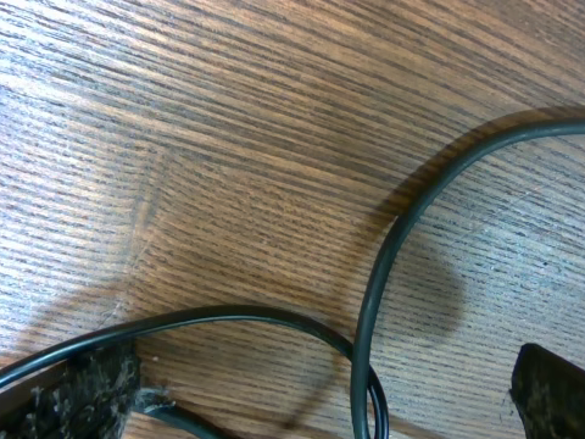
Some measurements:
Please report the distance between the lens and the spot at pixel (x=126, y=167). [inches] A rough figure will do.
Approximately 3 in.
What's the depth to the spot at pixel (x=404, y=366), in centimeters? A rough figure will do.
Approximately 11 cm.
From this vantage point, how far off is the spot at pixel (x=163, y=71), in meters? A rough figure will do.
Approximately 0.08 m.
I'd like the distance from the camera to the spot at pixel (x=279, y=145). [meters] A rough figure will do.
Approximately 0.09 m.
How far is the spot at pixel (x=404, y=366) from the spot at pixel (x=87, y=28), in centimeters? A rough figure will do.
Approximately 11 cm.
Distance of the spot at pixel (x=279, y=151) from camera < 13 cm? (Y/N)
Y.
